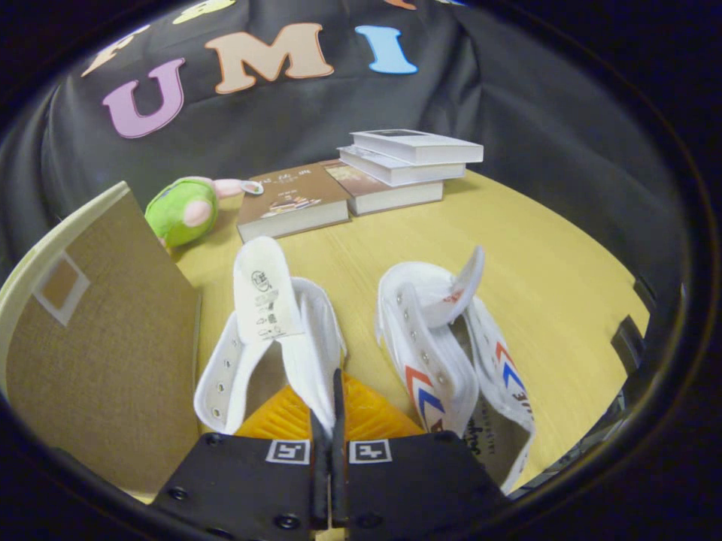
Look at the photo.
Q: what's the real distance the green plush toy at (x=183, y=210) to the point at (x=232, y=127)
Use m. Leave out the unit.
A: 0.423
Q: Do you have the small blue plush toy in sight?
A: no
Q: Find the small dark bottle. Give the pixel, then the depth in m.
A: small dark bottle not visible
